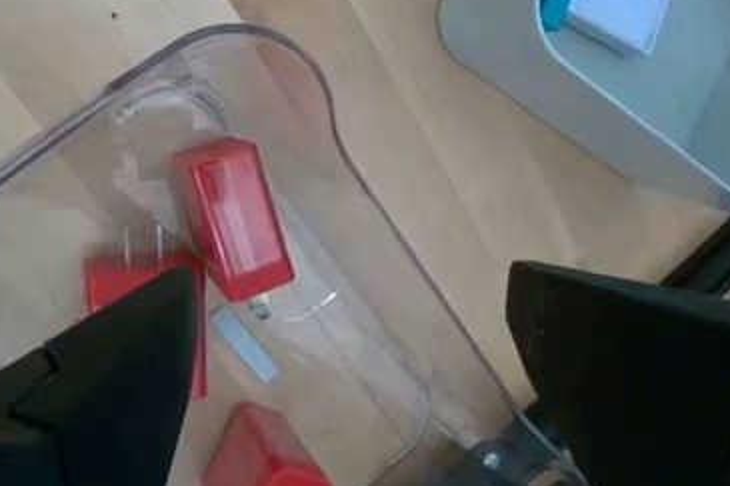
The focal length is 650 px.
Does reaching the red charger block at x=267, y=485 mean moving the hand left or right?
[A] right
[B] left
B

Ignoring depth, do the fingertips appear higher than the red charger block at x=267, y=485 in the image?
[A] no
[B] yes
B

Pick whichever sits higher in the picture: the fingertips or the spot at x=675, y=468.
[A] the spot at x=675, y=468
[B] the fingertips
B

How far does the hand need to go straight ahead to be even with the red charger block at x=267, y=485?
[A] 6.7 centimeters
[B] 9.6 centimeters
B

